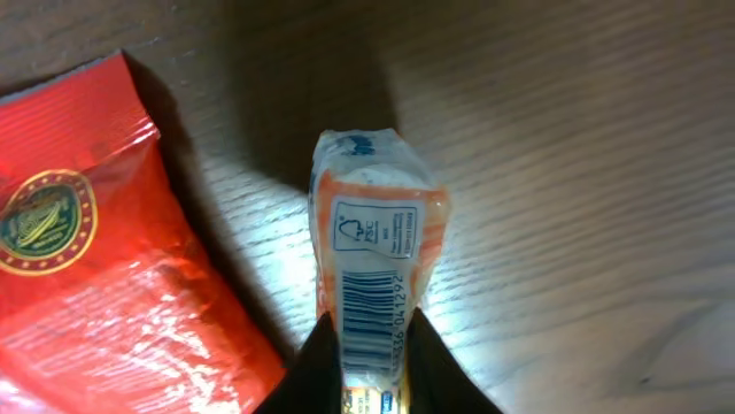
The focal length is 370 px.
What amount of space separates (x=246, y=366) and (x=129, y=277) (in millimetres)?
45

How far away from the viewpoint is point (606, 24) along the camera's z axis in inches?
4.47

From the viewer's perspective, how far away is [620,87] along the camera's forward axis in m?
0.12

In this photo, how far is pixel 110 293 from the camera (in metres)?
0.10

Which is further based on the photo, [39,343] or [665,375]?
[665,375]

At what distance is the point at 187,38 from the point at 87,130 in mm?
37

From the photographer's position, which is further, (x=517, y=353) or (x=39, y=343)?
(x=517, y=353)

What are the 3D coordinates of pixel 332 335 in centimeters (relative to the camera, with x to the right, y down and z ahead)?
(-0.7, 2.7, 7.9)

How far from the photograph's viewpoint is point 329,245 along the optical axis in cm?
8.0

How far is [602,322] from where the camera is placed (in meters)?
0.16

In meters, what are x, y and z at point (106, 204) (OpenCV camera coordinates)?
(-0.069, 0.000, 0.099)

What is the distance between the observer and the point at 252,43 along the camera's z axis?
107 mm

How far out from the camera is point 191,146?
116 millimetres

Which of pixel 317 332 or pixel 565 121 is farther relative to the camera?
pixel 565 121

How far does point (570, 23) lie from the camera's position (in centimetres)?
11.2

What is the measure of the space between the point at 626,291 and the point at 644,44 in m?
0.10

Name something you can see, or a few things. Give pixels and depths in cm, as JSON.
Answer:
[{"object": "small orange-and-white packet", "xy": [377, 235], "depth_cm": 8.0}, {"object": "red packet", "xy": [93, 265], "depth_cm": 9.8}]

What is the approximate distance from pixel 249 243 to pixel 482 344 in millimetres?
103
